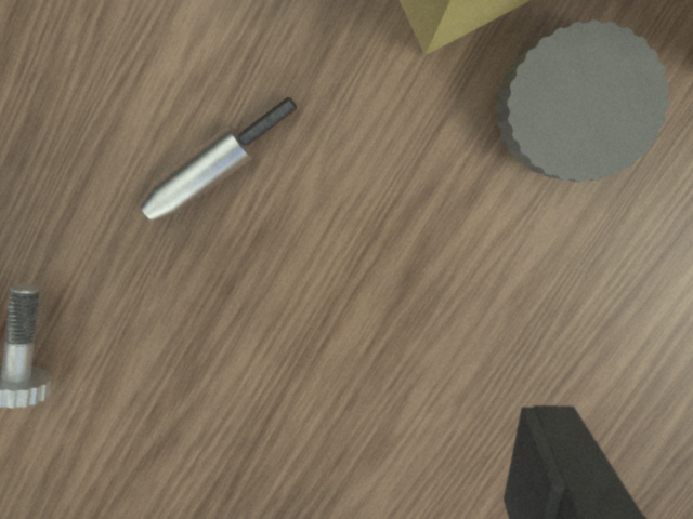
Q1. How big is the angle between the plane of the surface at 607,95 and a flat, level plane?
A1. 0 deg

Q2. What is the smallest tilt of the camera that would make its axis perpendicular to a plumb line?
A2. 79 deg

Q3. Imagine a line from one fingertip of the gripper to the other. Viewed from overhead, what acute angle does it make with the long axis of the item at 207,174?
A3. 36 deg

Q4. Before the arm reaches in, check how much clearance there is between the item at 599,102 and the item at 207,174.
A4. 2 inches

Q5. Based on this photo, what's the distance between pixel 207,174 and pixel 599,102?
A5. 4 inches

